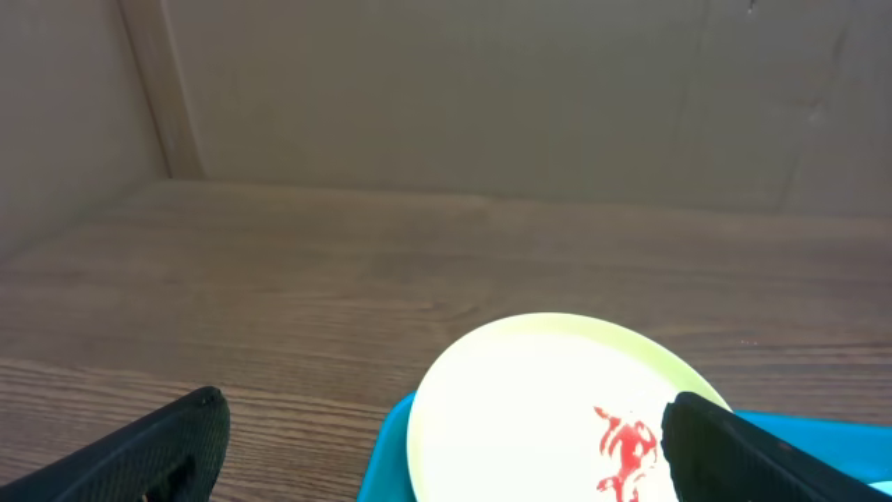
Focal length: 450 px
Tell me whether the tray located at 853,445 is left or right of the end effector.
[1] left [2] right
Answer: [2] right
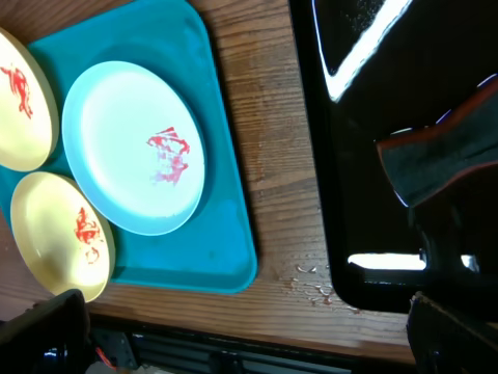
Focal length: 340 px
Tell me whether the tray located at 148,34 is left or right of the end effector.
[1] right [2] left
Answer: [2] left
